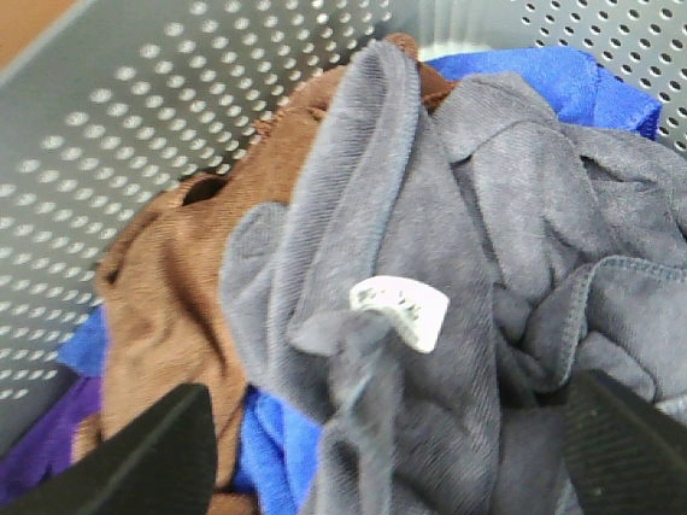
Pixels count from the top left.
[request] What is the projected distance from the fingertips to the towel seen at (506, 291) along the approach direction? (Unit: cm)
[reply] 13 cm
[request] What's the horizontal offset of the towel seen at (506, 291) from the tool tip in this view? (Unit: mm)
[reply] 54 mm to the right
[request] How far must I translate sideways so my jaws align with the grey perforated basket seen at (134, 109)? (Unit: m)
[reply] 0.08 m to the left
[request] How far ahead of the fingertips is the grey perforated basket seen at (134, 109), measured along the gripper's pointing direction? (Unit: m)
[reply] 0.11 m
